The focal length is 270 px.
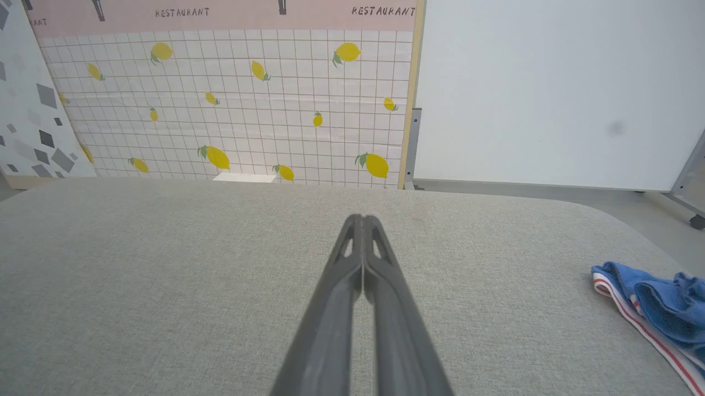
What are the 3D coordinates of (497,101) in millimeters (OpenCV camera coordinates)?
(481, -318, 876)

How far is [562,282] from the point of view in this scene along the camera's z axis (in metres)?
0.266

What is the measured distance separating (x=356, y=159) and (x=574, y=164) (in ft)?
2.603

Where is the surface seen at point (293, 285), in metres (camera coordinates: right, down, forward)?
(-0.053, 0.081, 0.249)

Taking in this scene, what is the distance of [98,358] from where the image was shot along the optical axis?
18.3 cm

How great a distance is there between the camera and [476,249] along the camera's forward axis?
30.7 cm

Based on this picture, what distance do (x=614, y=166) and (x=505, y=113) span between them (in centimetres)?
46.8

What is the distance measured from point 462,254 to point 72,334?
356 millimetres

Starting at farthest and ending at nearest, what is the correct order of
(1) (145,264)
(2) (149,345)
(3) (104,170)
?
(3) (104,170) > (1) (145,264) > (2) (149,345)

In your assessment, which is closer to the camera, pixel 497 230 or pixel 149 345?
pixel 149 345

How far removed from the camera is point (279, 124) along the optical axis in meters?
0.832

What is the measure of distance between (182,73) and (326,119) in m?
0.451

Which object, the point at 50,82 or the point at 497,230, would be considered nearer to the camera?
the point at 497,230

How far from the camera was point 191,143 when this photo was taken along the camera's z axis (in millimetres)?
899

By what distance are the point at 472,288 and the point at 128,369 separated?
0.282 m

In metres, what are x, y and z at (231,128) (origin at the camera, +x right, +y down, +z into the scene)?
(-0.380, -0.222, 0.855)

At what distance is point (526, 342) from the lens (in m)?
0.213

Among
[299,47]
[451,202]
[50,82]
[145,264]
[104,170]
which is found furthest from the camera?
[104,170]

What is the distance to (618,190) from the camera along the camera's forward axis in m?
1.066

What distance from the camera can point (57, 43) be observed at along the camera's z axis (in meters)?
0.769

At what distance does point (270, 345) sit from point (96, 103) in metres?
1.109

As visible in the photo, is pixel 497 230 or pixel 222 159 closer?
pixel 497 230

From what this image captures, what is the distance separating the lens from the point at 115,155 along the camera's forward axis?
0.953 meters
